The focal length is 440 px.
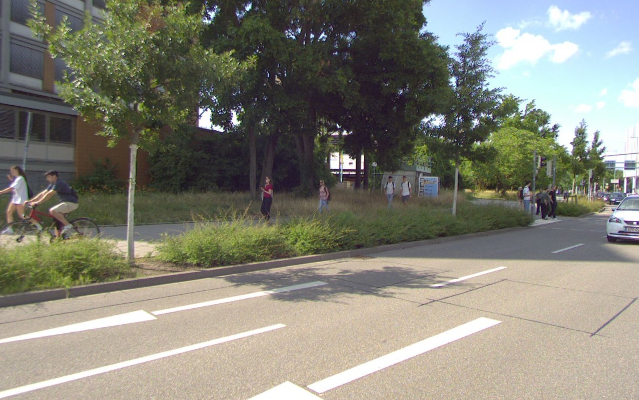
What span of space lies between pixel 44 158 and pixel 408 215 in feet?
60.6

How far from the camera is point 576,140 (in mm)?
29949

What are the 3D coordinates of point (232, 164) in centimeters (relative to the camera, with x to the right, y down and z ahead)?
(-622, -245, 3106)

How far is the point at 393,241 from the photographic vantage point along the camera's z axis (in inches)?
468

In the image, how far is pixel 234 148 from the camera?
31035 millimetres

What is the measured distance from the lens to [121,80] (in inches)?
257

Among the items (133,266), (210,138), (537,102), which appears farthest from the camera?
(537,102)

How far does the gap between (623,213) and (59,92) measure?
15328 mm

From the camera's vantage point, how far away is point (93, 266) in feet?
22.0

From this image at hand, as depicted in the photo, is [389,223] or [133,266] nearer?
[133,266]

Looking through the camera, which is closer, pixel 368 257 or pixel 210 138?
pixel 368 257

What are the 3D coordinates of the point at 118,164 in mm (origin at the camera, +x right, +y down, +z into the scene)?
(-11570, -1958, 25054)

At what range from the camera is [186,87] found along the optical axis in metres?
7.80

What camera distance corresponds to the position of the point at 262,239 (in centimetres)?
919

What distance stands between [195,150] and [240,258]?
77.5 feet

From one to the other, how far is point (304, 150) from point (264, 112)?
10459mm

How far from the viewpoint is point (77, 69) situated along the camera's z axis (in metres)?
6.25

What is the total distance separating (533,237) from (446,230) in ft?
11.0

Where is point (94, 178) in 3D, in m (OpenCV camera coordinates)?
(-11.50, -1.04, 22.14)

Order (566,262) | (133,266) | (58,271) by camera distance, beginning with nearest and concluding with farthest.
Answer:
(58,271) < (133,266) < (566,262)

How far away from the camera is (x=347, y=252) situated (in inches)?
403

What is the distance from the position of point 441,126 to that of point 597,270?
8.23 meters

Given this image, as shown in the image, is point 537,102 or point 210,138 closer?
point 210,138
